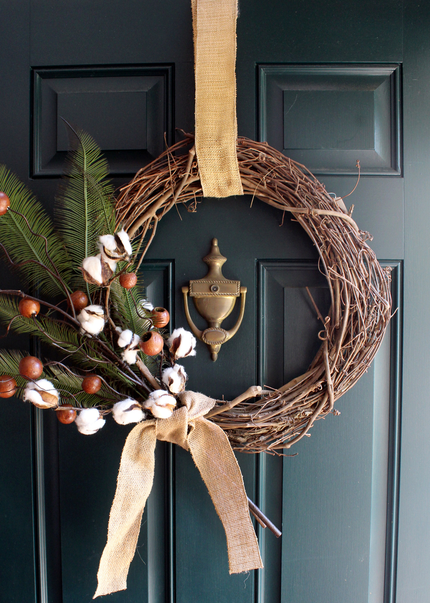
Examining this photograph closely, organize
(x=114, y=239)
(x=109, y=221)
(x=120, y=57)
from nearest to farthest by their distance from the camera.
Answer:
1. (x=114, y=239)
2. (x=109, y=221)
3. (x=120, y=57)

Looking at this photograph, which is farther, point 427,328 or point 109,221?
point 427,328

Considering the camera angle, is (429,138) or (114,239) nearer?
(114,239)

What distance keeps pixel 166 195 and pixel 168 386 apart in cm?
33

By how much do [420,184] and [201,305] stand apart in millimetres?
502

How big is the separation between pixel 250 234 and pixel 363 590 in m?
0.75

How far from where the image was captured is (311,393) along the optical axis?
2.17 feet

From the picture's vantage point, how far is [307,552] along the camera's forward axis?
28.9 inches

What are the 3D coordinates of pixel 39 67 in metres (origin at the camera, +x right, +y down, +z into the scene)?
(-0.35, -0.46, 0.73)

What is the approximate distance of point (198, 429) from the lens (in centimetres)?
62

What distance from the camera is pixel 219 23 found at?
642 mm

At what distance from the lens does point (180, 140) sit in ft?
2.34

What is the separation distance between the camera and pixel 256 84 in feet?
2.34

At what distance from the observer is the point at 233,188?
650mm

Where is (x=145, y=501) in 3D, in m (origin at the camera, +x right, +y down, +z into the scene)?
(-0.13, 0.38, 0.69)

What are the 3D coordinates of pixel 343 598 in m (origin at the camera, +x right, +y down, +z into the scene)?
(0.26, 0.59, 0.73)

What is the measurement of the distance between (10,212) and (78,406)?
0.33m

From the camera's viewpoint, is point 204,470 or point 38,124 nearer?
point 204,470

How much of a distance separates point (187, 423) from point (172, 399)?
69 mm

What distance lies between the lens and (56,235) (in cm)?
65

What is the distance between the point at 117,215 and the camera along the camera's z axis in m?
0.65

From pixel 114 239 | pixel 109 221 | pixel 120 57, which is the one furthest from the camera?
pixel 120 57

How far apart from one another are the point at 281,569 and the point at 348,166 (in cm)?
81
